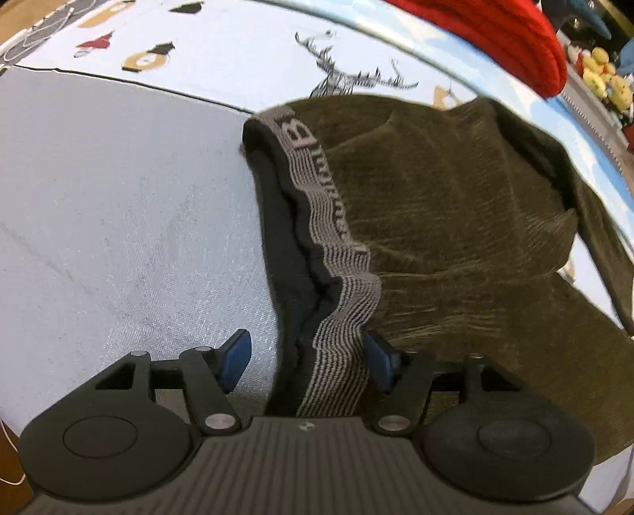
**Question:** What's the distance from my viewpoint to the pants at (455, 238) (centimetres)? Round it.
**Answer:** 23 centimetres

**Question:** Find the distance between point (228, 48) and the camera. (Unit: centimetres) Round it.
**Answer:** 28 centimetres

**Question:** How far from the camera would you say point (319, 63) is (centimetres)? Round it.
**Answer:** 31 centimetres

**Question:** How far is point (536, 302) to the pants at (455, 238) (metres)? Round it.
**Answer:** 0.11 metres

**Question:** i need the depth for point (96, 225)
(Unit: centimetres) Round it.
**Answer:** 17 centimetres

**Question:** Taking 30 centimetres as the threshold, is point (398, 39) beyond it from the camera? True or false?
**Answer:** True

